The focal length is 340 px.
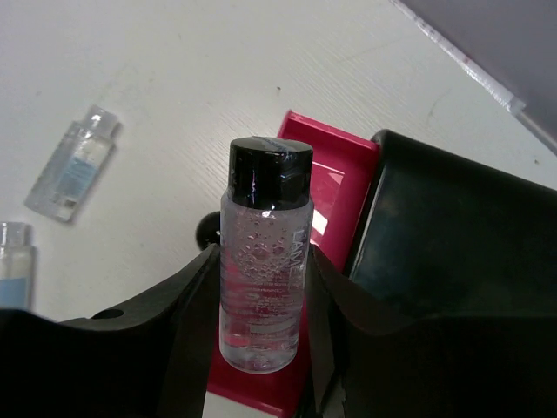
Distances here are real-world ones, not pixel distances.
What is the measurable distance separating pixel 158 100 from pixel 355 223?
0.271 m

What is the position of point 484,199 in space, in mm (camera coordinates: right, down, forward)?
(115, -8, 190)

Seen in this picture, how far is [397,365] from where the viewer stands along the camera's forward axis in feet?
0.134

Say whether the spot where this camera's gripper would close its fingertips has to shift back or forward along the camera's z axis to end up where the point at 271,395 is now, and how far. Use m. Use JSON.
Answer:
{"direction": "forward", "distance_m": 0.048}

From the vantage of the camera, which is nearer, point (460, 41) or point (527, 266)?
point (527, 266)

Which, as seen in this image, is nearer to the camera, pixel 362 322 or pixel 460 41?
pixel 362 322

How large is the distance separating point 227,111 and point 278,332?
0.288 meters

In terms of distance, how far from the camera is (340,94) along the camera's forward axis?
0.378 metres

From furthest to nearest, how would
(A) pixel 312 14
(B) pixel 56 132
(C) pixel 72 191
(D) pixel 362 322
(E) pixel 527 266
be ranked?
(A) pixel 312 14
(B) pixel 56 132
(C) pixel 72 191
(E) pixel 527 266
(D) pixel 362 322

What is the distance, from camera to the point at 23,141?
1.178ft

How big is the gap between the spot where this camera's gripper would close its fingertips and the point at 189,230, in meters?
0.228

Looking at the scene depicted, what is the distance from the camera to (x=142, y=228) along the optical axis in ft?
1.173

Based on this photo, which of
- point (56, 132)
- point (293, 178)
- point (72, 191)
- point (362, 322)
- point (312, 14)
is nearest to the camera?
point (362, 322)

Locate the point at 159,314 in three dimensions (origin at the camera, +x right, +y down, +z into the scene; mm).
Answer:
(-26, 22, 73)

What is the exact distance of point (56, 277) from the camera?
35.1cm

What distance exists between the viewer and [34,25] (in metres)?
0.369

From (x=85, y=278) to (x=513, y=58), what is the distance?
51.1 centimetres

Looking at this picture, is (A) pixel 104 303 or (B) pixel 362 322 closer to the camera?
(B) pixel 362 322

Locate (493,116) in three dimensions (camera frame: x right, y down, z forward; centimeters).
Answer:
(24.5, -11.2, 38.6)

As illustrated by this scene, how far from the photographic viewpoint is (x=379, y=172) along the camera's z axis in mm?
190

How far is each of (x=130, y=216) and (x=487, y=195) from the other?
0.322m

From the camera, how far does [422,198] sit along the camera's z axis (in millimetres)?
187

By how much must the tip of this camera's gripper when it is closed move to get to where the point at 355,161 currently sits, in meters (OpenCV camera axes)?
(0.057, -0.051, 0.075)

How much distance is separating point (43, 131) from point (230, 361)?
352mm

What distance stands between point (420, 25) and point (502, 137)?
6.27 inches

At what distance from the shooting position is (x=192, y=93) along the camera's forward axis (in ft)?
1.216

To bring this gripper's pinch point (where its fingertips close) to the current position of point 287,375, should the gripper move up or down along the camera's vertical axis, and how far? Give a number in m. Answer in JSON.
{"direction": "down", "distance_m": 0.077}
